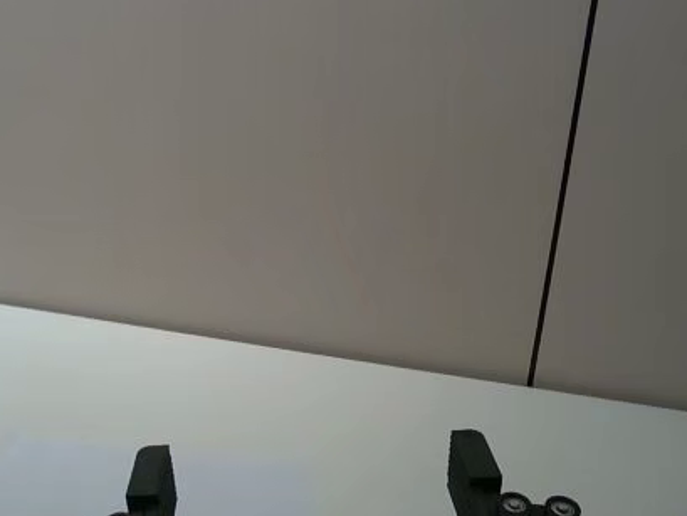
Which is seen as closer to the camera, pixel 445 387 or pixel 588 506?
pixel 588 506

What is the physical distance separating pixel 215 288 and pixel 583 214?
32.1cm

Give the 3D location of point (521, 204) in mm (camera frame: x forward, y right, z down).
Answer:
(540, 141, -42)

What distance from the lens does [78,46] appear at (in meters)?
0.575

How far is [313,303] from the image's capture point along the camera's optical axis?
593mm

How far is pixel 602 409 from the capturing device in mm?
528

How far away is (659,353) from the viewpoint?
54.7cm

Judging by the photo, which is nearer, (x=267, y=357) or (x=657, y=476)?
(x=657, y=476)

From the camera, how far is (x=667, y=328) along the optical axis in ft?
1.777

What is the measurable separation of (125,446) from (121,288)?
214 millimetres

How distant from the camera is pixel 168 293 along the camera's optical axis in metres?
0.617

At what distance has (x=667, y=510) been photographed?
16.95 inches

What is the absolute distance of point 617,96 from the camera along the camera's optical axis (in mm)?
509

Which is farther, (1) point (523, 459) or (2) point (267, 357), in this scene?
(2) point (267, 357)

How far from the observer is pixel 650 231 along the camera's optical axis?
0.527 meters

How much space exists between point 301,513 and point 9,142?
447 mm

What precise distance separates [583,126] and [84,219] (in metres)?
0.444

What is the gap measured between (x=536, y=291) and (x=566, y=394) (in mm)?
93

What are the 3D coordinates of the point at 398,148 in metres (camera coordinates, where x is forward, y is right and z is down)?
(0.546, 0.044, -0.088)

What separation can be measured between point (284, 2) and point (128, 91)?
0.159m

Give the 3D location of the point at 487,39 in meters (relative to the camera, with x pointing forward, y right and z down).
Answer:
(0.515, 0.109, -0.165)
